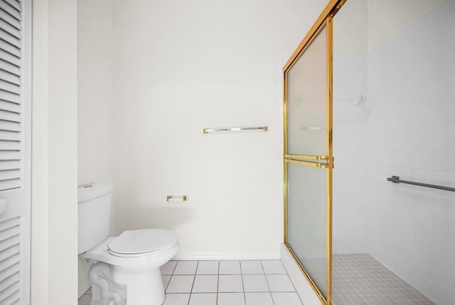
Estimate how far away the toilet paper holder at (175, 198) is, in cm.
187.4
